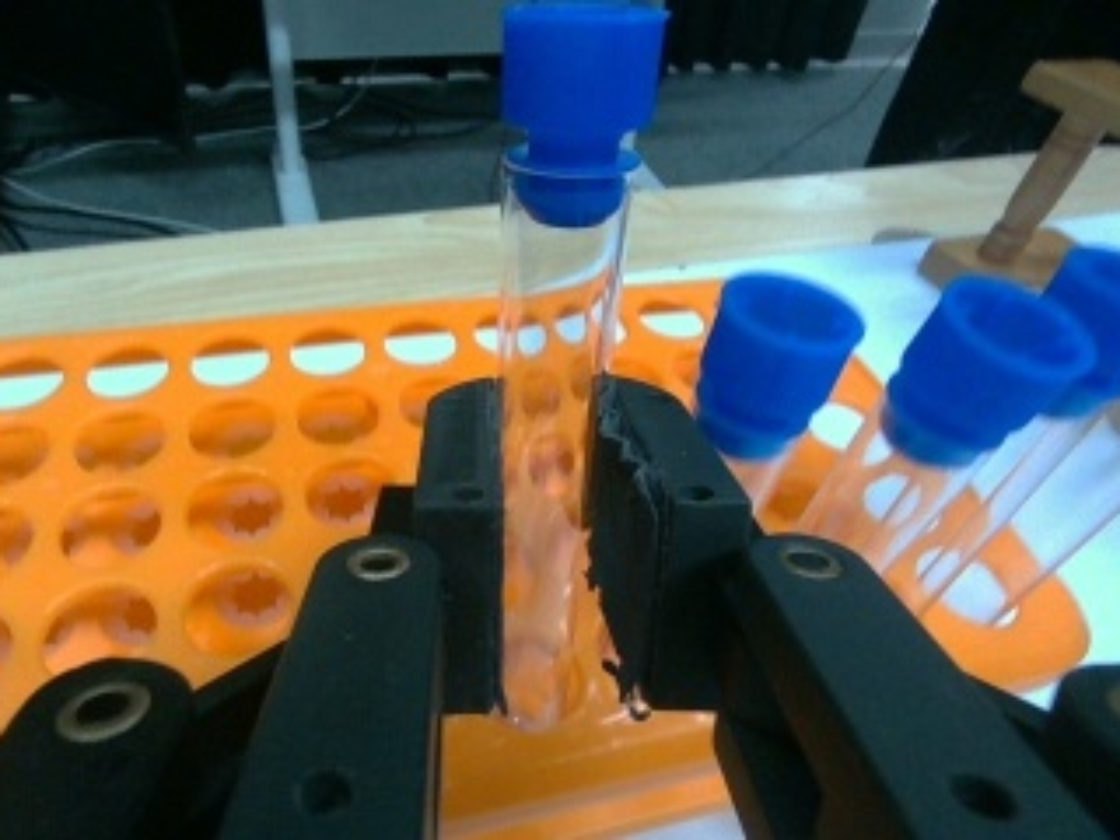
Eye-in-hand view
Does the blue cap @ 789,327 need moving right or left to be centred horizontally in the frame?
left
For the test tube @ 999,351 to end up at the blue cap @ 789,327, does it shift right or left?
left
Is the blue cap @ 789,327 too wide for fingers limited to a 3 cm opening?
No
